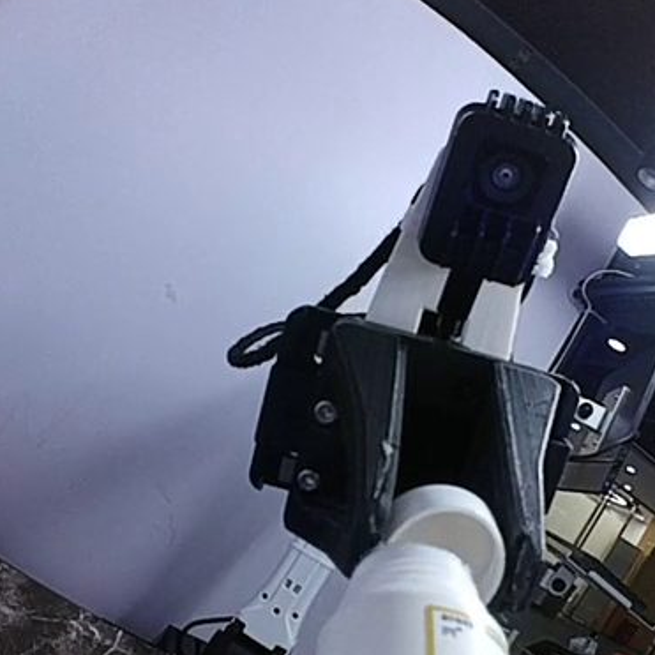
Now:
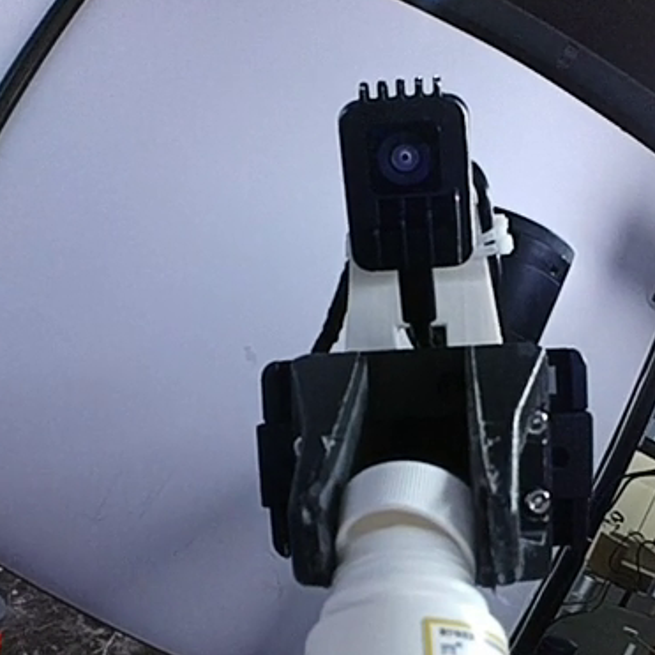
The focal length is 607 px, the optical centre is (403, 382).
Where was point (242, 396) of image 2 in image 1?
[157, 333]
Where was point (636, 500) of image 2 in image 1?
hidden
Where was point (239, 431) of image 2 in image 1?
[151, 367]
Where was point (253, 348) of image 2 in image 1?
[174, 286]
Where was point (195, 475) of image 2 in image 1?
[99, 408]
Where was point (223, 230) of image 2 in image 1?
[163, 163]
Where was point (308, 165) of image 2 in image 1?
[257, 112]
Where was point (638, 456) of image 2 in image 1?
hidden
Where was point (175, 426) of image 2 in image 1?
[86, 355]
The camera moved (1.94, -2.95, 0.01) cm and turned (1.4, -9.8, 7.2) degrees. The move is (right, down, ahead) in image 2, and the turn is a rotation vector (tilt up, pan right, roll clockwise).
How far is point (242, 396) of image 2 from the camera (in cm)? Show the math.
Match in image 1: (157, 333)
Lens distortion: too large to triangulate
Depth by eye ≈ 75.2 cm
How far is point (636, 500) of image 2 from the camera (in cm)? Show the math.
Match in image 1: hidden, so can't triangulate
Depth by eye ≈ 83.6 cm
